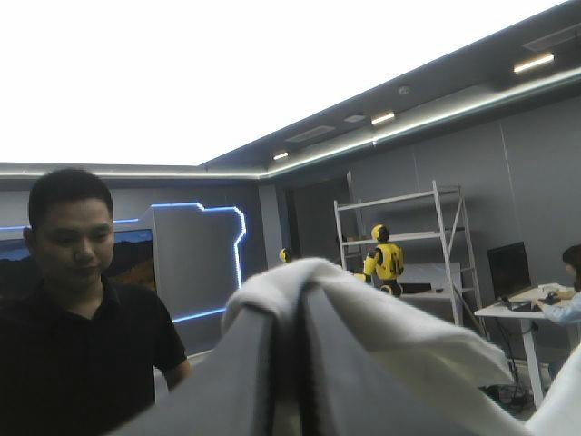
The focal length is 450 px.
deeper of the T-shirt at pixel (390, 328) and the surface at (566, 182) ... surface at (566, 182)
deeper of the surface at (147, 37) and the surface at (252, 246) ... surface at (252, 246)
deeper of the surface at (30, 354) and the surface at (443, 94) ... surface at (443, 94)
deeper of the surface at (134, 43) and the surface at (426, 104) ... surface at (426, 104)
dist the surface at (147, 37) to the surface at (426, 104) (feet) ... 9
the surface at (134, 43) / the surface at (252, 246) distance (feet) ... 14
